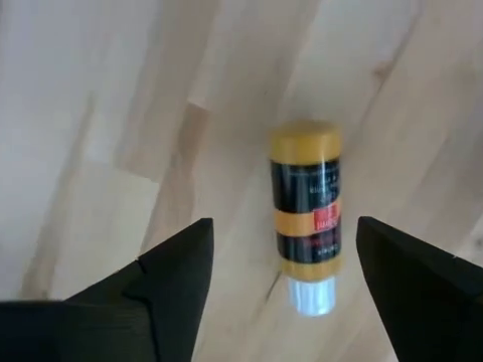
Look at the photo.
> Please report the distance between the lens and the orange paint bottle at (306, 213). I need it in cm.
The orange paint bottle at (306, 213) sits about 15.1 cm away.
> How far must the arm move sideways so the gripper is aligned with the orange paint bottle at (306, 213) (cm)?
Just about 1.0 cm right.
